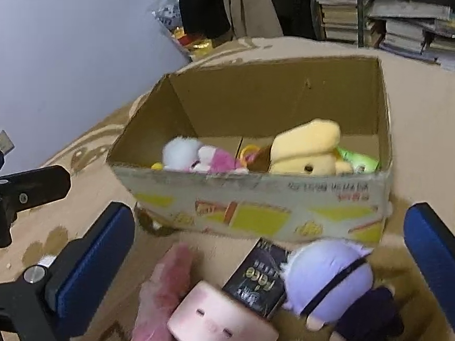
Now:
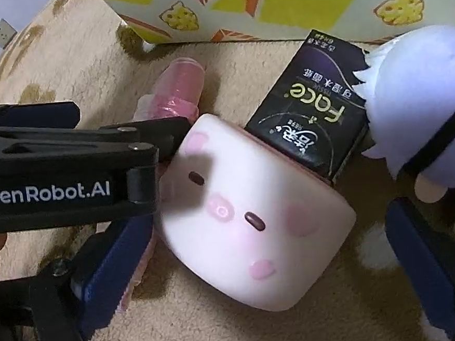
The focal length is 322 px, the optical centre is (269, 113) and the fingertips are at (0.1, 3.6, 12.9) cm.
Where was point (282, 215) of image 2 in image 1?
[239, 332]
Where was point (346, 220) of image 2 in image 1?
[273, 337]
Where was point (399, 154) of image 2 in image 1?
[299, 307]
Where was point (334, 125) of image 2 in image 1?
[268, 291]
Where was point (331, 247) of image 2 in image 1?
out of view
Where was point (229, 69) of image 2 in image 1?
[211, 251]
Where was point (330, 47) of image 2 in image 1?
[269, 249]
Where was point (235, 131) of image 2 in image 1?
[216, 291]
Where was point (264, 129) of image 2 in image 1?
[232, 290]
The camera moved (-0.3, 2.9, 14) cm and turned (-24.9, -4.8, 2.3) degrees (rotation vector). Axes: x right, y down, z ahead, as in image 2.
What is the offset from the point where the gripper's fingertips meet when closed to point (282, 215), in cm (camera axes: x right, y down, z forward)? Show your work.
Match in image 1: (239, 332)
Lens distortion: too large to triangulate
Estimated depth ≈ 9.9 cm
Right of the camera ≈ 0.4 cm
Down from the camera ≈ 3.3 cm
Offset = (right, down, depth) - fingertips = (0.4, 3.3, 9.9) - (0.1, 3.6, 12.9) = (0.3, -0.3, -3.0) cm
Would the fingertips close on that exact spot? maybe
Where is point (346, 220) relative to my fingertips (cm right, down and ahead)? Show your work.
Match in image 1: (273, 337)
Lens distortion: too large to triangulate
Estimated depth ≈ 11.1 cm
Right of the camera ≈ 2.9 cm
Down from the camera ≈ 4.0 cm
Offset = (right, down, depth) - fingertips = (2.9, 4.0, 11.1) - (0.1, 3.6, 12.9) = (2.8, 0.4, -1.8) cm
Would the fingertips close on that exact spot? maybe
